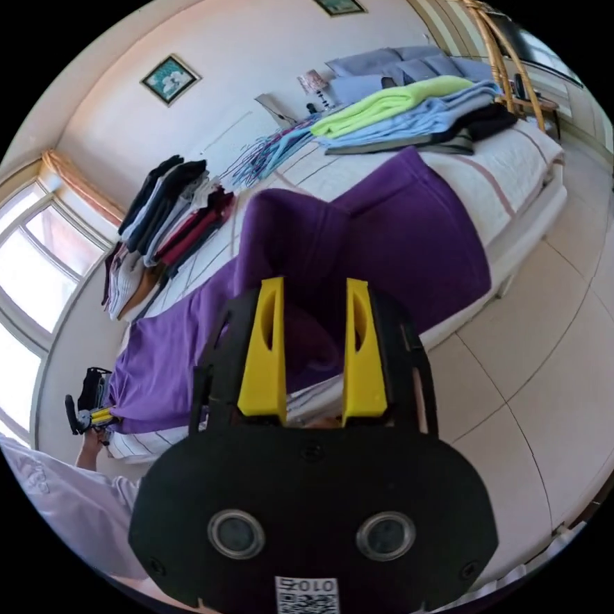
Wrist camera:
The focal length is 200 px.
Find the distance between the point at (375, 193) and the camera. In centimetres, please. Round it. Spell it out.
Eighteen centimetres.
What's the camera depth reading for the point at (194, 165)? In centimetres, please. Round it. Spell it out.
Forty-seven centimetres.
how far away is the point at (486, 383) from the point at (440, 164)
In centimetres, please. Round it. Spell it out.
Sixty-five centimetres.
